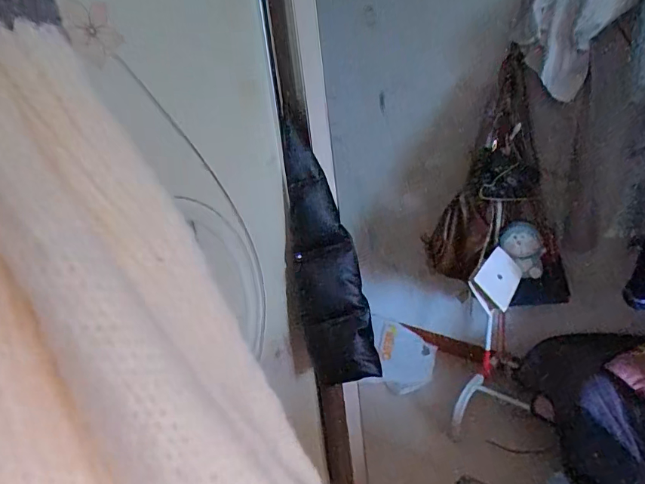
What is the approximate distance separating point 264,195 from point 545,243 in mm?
1141

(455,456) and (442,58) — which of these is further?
(455,456)

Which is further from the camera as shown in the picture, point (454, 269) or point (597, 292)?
point (454, 269)

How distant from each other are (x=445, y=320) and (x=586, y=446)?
0.67 meters

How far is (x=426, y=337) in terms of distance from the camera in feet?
6.88

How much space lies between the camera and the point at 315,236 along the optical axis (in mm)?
887

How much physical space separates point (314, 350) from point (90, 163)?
842mm

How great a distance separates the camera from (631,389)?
54.60 inches

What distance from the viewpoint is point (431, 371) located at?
209.1 centimetres

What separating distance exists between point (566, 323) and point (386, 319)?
0.74 metres

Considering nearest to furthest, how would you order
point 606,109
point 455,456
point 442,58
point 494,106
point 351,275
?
point 351,275 → point 442,58 → point 606,109 → point 494,106 → point 455,456

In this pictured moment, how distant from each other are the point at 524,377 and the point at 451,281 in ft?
1.41

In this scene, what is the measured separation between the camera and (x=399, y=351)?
2139mm

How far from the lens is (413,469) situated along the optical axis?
1745 mm

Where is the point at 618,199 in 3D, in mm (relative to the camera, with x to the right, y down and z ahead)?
(944, -134, 1478)

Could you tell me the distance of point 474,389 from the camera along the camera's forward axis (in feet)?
5.80

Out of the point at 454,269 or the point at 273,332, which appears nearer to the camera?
the point at 273,332

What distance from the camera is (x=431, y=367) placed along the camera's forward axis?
205.7 centimetres

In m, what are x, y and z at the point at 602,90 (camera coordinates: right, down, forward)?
(0.820, -0.441, 1.356)

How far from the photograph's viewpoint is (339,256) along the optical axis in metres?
0.89

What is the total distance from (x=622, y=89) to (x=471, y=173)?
0.48 meters

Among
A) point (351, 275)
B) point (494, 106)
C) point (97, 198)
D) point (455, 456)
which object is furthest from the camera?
point (455, 456)

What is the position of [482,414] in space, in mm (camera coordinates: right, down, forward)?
(602, 651, 1746)
